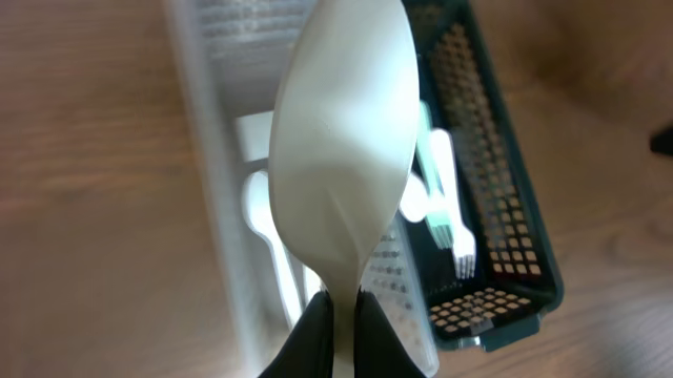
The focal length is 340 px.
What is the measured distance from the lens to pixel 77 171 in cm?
29.3

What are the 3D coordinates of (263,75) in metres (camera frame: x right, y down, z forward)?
(-0.076, -0.115, 0.342)

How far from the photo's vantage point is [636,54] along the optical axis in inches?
17.95

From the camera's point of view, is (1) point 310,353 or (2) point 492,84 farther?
(2) point 492,84

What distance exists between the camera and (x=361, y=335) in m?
0.068

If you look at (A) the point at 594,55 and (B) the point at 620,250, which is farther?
(A) the point at 594,55

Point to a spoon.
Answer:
(342, 158)

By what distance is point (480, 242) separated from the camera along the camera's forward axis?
342mm

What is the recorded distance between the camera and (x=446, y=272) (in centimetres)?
34.0

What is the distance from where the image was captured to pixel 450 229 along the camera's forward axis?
0.343m

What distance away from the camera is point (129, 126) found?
12.14 inches

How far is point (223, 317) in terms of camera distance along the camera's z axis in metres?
0.299

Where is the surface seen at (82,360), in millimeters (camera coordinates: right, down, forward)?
(-207, 138, 272)

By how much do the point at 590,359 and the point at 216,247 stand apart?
41.0 centimetres

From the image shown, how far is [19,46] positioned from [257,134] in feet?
0.719

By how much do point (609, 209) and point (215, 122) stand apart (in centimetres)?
45.7

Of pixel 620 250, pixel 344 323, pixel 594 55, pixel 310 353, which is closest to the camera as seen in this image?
pixel 310 353

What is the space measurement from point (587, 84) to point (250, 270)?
0.462m
